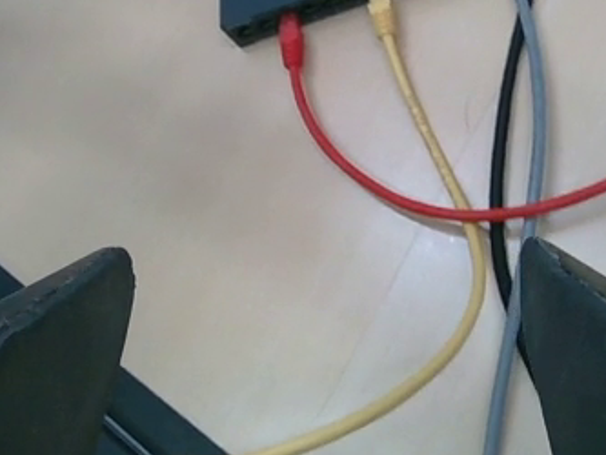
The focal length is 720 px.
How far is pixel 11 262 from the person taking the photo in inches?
19.20

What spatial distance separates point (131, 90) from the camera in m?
0.488

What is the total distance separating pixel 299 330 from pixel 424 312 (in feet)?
0.222

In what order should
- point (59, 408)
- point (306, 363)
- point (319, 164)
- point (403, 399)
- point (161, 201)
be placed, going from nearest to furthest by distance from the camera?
point (59, 408) → point (403, 399) → point (306, 363) → point (319, 164) → point (161, 201)

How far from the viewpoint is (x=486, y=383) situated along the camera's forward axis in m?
0.326

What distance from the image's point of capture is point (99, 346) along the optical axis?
13.4cm

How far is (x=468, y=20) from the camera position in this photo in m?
0.386

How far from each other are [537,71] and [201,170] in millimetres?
205

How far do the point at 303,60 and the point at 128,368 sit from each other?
0.670 feet

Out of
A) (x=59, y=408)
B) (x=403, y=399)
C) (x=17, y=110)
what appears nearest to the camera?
(x=59, y=408)

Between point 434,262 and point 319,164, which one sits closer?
point 434,262

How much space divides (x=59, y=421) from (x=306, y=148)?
12.00 inches

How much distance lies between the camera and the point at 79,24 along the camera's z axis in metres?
0.535

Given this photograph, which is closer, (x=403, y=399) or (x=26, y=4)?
(x=403, y=399)

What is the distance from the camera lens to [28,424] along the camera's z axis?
0.107m

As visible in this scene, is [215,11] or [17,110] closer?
[215,11]

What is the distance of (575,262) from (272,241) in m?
0.283

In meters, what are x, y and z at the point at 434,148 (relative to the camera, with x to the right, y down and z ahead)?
(0.068, -0.041, 0.370)

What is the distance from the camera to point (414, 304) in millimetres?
353

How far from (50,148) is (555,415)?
44.8cm

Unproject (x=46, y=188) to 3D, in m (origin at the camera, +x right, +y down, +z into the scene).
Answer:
(-0.172, -0.027, 0.495)

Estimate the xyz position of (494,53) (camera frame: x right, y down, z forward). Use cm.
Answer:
(10.2, -9.3, 37.4)

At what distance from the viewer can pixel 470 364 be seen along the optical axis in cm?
33.2
